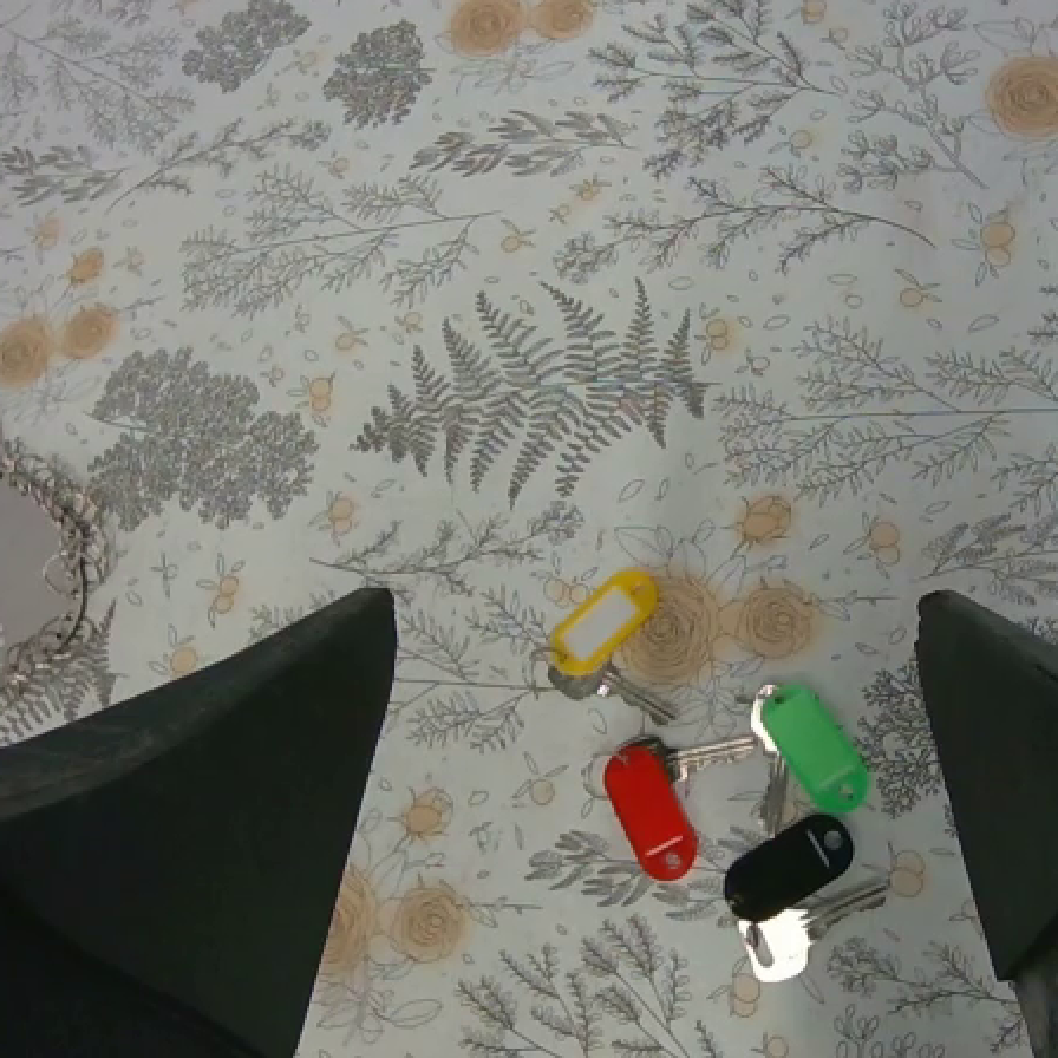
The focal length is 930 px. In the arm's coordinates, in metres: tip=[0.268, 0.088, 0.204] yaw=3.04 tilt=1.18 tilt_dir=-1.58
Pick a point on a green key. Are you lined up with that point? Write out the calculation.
Green key: pixel (799, 726)
Where the gripper would land if it went straight down: (785, 707)
Gap right in the picture ≈ 0.005 m
Gap up in the picture ≈ -0.007 m
Picture right, in the arm's axes = (cos(yaw), sin(yaw)) = (cos(3.04), sin(3.04)) = (-0.995, 0.101)
Picture up, in the arm's axes = (-sin(yaw), cos(yaw)) = (-0.101, -0.995)
Move = gap right × picture right + gap up × picture up = 0.005 × (-0.995, 0.101) + (-0.007) × (-0.101, -0.995) = (-0.004, 0.007) m
Goal = tip + move = (0.268, 0.088) + (-0.004, 0.007) = (0.264, 0.095) m
Length of the move = √((-0.004)² + 0.007²) = 0.008 m
Lined up (within 0.02 m)? 0.008 < 0.02, so yes
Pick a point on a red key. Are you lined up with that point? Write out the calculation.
Red key: pixel (636, 780)
Where the gripper would land if it went straight down: (785, 707)
Gap right in the picture ≈ -0.054 m
Gap up in the picture ≈ -0.026 m
Picture right, in the arm's axes = (cos(yaw), sin(yaw)) = (cos(3.04), sin(3.04)) = (-0.995, 0.101)
Picture up, in the arm's axes = (-sin(yaw), cos(yaw)) = (-0.101, -0.995)
Move = gap right × picture right + gap up × picture up = -0.054 × (-0.995, 0.101) + (-0.026) × (-0.101, -0.995) = (0.056, 0.020) m
Goal = tip + move = (0.268, 0.088) + (0.056, 0.020) = (0.324, 0.108) m
Length of the move = √(0.056² + 0.020²) = 0.059 m
Lined up (within 0.02 m)? 0.059 ≥ 0.02, so no
